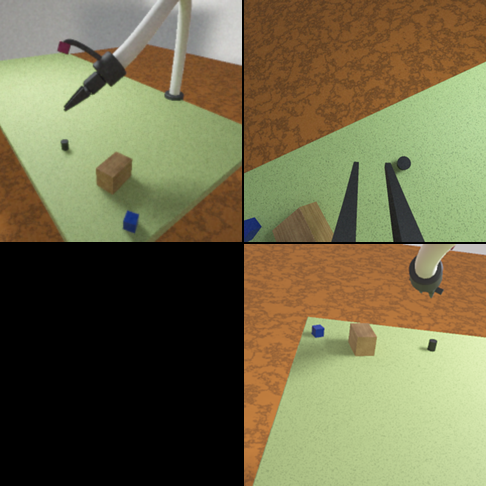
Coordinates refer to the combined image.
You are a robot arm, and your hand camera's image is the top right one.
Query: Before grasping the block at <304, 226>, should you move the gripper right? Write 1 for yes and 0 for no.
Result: 0
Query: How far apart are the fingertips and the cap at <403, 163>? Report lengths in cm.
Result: About 13.3 cm.
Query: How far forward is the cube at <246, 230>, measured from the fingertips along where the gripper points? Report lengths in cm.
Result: 1.9 cm forward.
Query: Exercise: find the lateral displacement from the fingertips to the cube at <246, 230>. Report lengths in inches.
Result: For the cube at <246, 230>: 8.5 in to the left.
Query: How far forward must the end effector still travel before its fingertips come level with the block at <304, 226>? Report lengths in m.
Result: 0.005 m along the approach axis.
